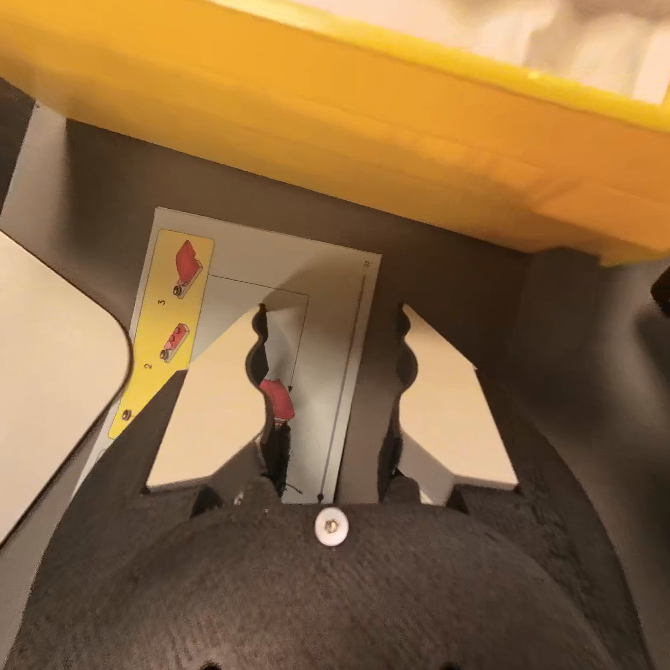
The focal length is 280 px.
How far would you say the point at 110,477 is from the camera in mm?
61

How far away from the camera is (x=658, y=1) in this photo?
3.56 inches

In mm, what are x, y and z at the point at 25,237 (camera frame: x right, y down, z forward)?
(-167, -53, 152)

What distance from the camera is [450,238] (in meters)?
0.153

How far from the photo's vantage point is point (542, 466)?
64 mm

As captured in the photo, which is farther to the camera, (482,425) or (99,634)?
(482,425)

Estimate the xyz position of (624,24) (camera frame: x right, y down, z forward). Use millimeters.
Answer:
(95, -101, 92)

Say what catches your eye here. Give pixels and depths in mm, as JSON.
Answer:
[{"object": "booklet page", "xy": [327, 328], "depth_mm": 152}]

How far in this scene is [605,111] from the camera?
0.175 feet

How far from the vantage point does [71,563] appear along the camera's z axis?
4.9 cm

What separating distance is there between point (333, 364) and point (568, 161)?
0.382ft

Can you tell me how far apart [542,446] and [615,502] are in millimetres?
144

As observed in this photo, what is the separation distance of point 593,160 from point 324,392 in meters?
0.130

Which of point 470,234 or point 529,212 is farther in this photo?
point 470,234

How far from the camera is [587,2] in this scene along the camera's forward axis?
89 millimetres

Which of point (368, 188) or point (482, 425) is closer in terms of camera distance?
point (482, 425)

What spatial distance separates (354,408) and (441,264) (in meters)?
0.091

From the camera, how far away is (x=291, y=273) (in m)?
0.152
